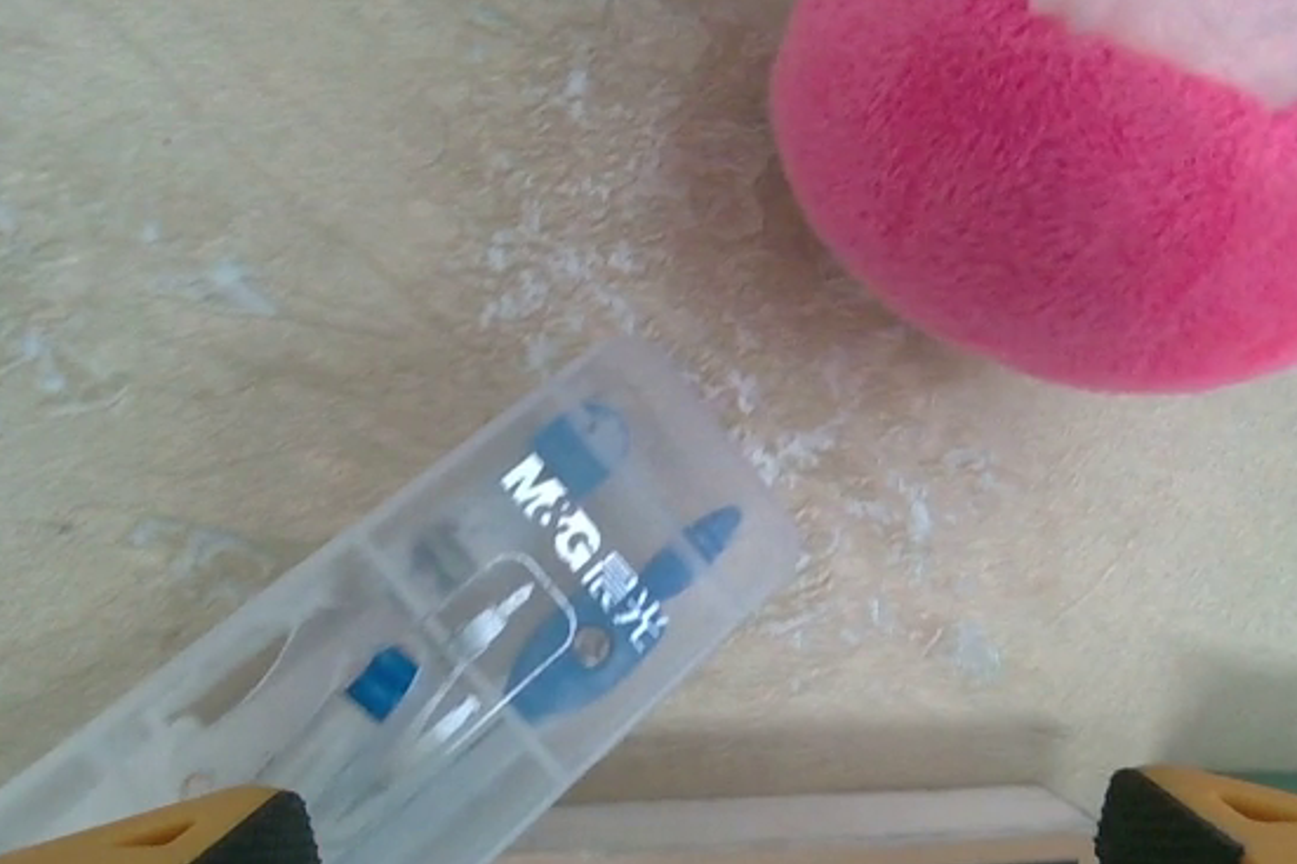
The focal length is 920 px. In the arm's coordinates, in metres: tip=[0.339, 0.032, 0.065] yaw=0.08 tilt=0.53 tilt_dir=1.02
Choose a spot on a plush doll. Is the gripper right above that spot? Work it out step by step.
Plush doll: pixel (1126, 156)
Spot straight below the gripper: (595, 699)
Gap right in the image: about 0.038 m
Gap up in the image: about 0.066 m
Image right, in the arm's axes = (cos(yaw), sin(yaw)) = (cos(0.08), sin(0.08)) = (0.997, 0.080)
Image up, in the arm's axes = (-sin(yaw), cos(yaw)) = (-0.080, 0.997)
Move = gap right * image right + gap up * image up = 0.038 * (0.997, 0.080) + 0.066 * (-0.080, 0.997) = (0.033, 0.069) m
Goal = tip + move = (0.339, 0.032) + (0.033, 0.069) = (0.372, 0.101) m
Distance to move = sqrt(0.033^2 + 0.069^2) = 0.076 m
Lined up (within 0.02 m)? 0.076 >= 0.02, so no
